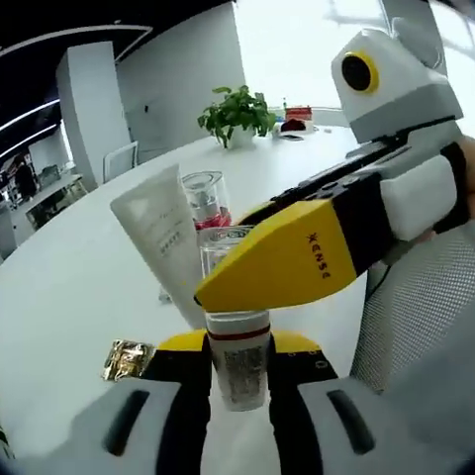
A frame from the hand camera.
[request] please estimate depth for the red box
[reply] 137.5 cm
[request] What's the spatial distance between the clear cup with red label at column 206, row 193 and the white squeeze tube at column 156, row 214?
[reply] 5.3 cm
